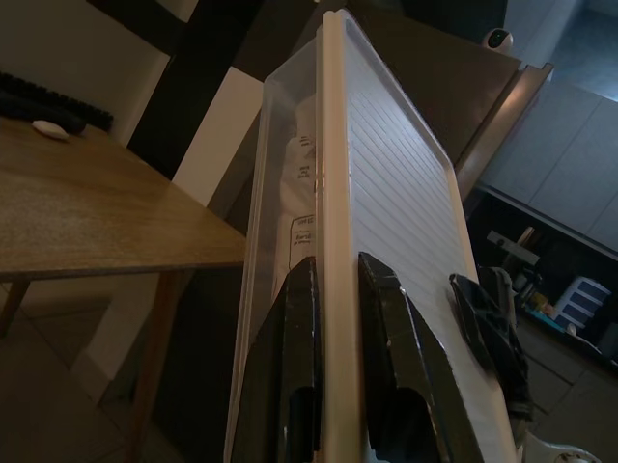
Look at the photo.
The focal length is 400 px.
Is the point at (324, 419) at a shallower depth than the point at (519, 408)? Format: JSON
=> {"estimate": true}
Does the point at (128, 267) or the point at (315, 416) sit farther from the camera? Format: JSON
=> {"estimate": "point at (128, 267)"}
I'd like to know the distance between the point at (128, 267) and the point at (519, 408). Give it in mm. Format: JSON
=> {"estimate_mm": 455}
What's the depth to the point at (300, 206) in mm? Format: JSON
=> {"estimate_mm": 136}
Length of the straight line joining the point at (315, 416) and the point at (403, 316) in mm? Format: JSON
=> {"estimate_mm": 26}
